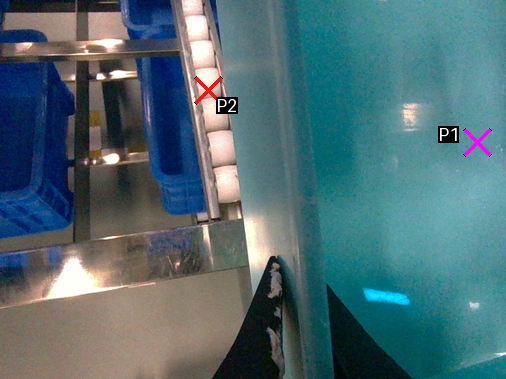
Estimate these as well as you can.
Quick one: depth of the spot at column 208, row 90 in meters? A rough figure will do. 0.33 m
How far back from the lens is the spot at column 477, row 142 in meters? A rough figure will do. 0.19 m
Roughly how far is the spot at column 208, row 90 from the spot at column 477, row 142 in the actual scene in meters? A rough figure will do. 0.23 m
